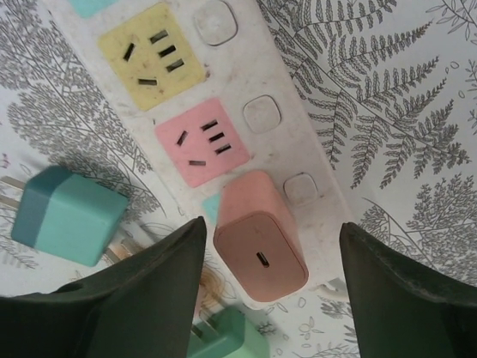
Once the picture is rotated 180 degrees, which would have the larger top-origin y pixel value, the teal plug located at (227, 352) or the white power strip?
A: the teal plug
B: the white power strip
-> B
If a radar at the camera scanned the scene, which of the teal plug or the white power strip would give the shorter echo delay?
A: the white power strip
B: the teal plug
-> A
